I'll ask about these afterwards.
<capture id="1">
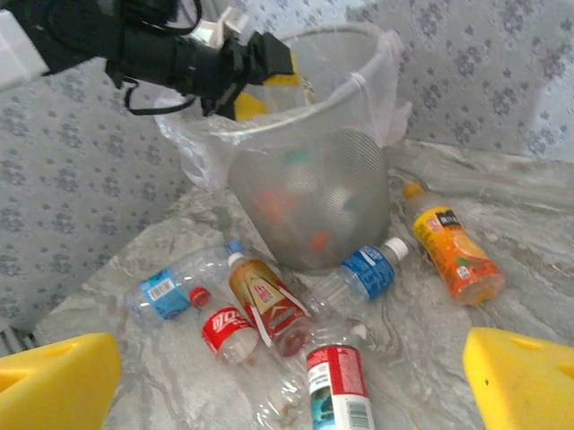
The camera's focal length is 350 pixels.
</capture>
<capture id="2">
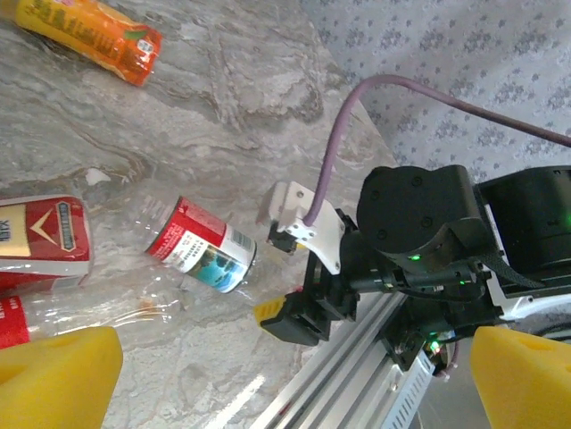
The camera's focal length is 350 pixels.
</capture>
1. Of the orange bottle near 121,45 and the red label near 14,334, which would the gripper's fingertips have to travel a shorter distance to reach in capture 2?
red label
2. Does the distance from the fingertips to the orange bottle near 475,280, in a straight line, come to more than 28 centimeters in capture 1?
Yes
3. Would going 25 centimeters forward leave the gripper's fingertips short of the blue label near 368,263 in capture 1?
Yes
